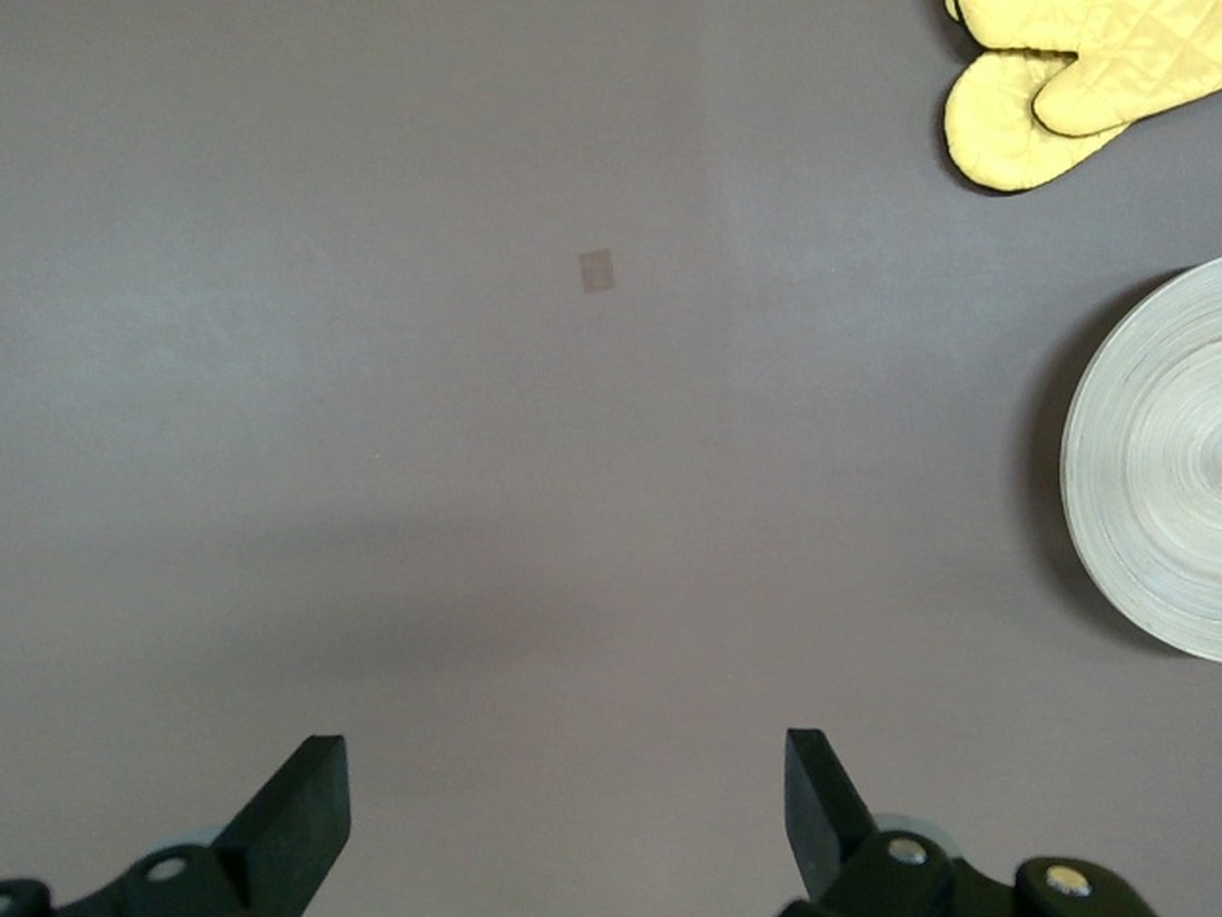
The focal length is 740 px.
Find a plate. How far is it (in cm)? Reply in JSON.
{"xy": [1142, 428], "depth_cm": 52.9}
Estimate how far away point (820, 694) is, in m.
0.585
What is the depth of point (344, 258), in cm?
55.9
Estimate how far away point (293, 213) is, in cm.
55.7
